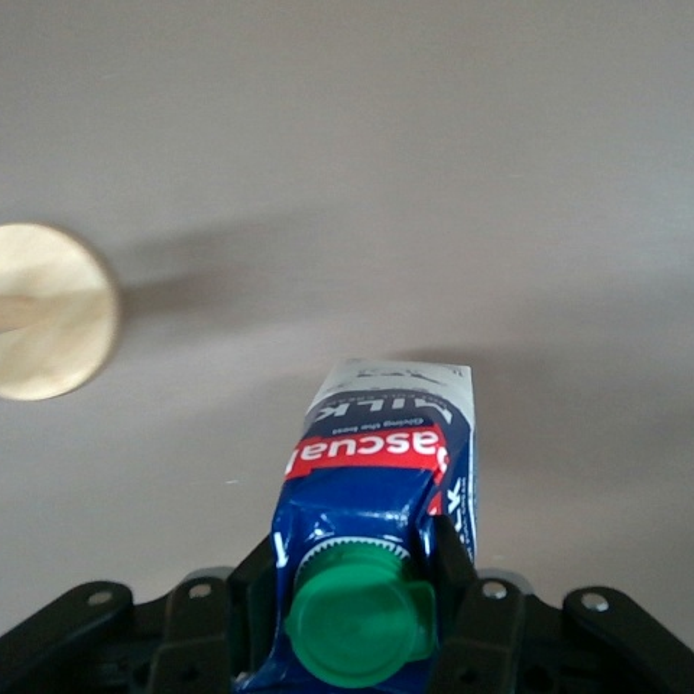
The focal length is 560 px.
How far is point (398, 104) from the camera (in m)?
0.387
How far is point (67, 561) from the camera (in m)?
0.416
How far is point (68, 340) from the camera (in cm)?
39.3
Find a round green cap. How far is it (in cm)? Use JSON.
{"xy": [359, 622], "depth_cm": 12.9}
